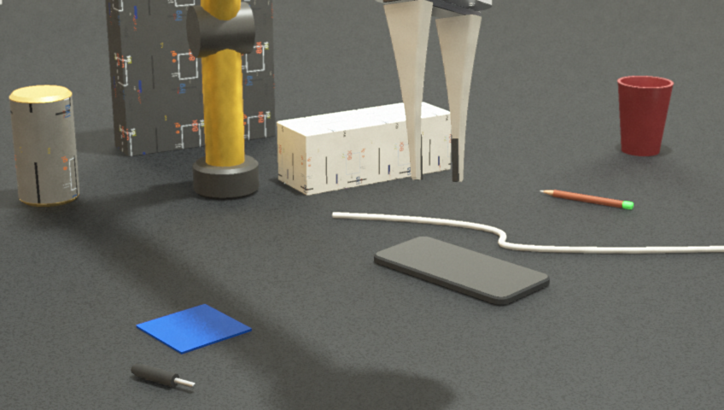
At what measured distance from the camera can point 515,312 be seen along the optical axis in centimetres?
106.3

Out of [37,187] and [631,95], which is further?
[631,95]

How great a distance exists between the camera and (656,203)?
4.416 ft

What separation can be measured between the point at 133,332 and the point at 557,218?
49.4 cm

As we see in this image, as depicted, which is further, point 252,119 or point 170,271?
point 252,119

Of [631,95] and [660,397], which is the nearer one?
[660,397]

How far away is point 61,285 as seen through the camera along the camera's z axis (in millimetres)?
1121

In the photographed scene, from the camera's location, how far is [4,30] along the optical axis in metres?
2.347

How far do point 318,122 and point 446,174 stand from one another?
169mm

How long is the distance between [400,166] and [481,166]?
0.365 feet

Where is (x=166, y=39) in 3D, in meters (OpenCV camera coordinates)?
(-0.241, -0.203, 1.503)

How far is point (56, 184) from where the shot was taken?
4.362 ft

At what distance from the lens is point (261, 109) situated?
5.224 ft

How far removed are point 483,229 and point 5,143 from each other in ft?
2.217

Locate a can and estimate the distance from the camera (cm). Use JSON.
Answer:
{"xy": [44, 145], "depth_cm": 131.2}

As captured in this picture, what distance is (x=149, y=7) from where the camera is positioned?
58.31 inches

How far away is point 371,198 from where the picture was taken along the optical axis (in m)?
1.364

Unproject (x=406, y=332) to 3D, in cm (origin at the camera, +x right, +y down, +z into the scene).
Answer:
(3.7, 10.7, 102.3)
